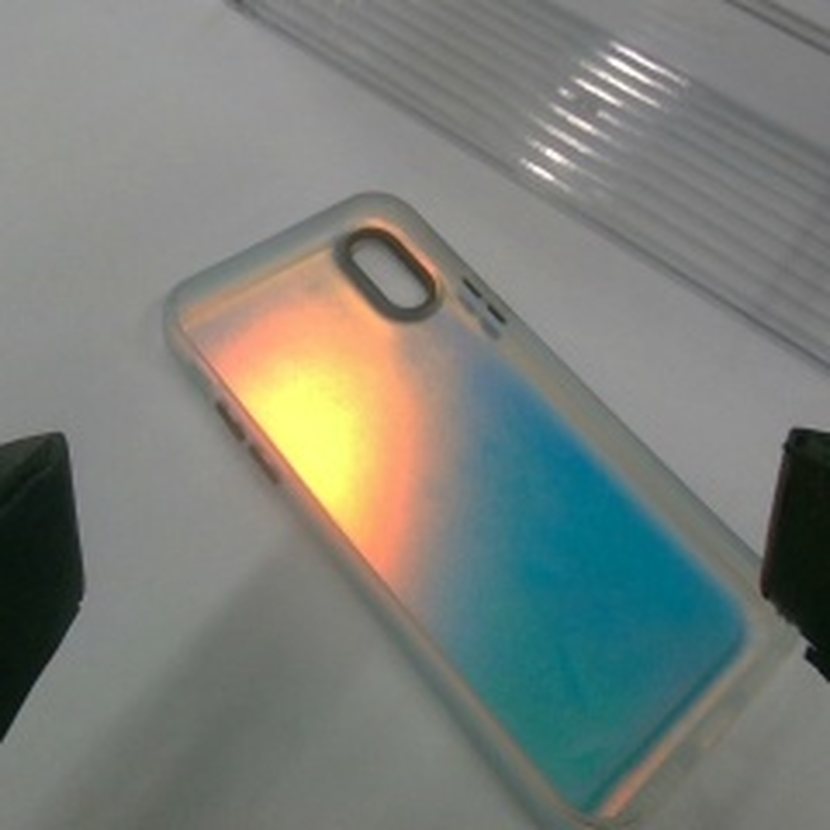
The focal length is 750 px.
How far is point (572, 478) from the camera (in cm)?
17.7
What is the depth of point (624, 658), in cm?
15.7
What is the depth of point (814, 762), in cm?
15.2
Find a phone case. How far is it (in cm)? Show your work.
Pixel: (551, 572)
Edges: (286, 233), (696, 750)
Size in pixels = √((696 - 286)² + (750 - 233)²) = 660 px
Real size ≈ 15.5 cm
Depth = focal length · real size / size in pixels = 750 · 15.5 / 660 = 17.6 cm
